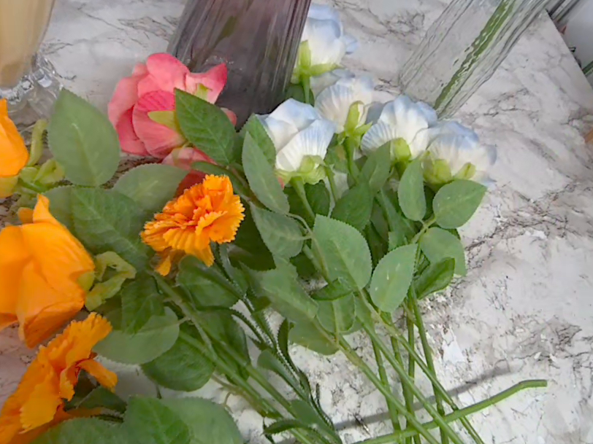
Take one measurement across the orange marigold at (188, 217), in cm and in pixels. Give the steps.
Actual size ≈ 4.1 cm
Endpoints: (176, 197), (212, 255)
Size in the image = √((212 - 176)² + (255 - 197)²) = 68 px
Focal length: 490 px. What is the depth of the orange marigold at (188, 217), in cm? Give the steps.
Depth = focal length × actual size / size in the image = 490 × 4.1 / 68 = 29.5 cm
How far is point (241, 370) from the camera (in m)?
0.311
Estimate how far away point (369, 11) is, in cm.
61.0
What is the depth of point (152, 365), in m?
0.289
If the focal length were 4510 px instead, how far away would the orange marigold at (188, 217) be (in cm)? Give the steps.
Depth = focal length × actual size / size in the image = 4510 × 4.1 / 68 = 271.9 cm
